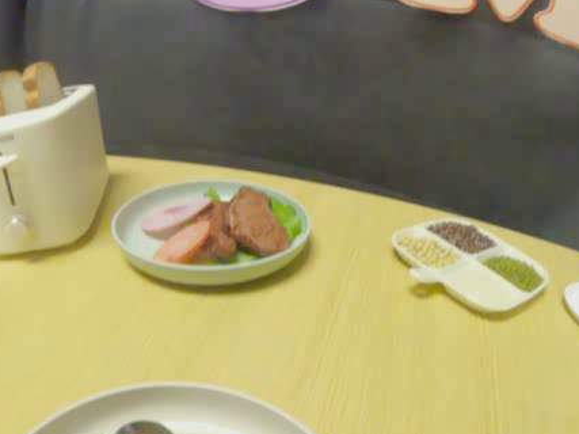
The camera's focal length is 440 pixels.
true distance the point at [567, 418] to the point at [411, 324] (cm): 16.8
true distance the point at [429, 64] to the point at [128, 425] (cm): 64.0
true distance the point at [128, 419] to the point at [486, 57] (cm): 66.8
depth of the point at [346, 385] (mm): 298
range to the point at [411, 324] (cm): 37.2
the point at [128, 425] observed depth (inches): 9.2
